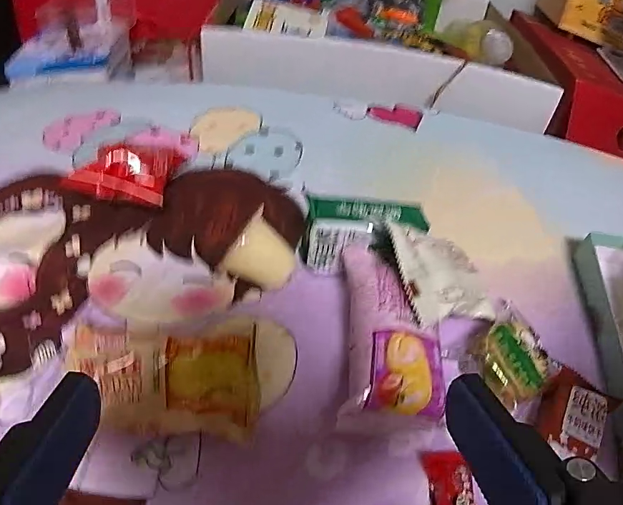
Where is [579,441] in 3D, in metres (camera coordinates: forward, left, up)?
(0.193, -0.150, -0.102)

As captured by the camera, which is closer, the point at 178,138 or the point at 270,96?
the point at 178,138

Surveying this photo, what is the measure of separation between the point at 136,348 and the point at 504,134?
15.57 inches

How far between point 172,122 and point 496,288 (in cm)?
29.1

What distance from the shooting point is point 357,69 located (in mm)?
428

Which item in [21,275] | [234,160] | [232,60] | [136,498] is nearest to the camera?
[136,498]

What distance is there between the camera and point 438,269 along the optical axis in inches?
8.88

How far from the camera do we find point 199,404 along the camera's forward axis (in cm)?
18.6

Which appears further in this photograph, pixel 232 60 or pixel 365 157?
pixel 232 60

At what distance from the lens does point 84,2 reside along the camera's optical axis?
0.458 m

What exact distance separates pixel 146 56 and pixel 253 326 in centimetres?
47.9

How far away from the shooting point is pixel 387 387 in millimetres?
195

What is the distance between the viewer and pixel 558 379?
0.218m

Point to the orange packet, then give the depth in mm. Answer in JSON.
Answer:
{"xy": [194, 383], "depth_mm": 187}

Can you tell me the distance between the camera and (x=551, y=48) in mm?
505

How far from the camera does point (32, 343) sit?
0.215m

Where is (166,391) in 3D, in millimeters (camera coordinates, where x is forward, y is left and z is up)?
(184, 65, -63)

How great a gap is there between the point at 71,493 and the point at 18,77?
18.75 inches
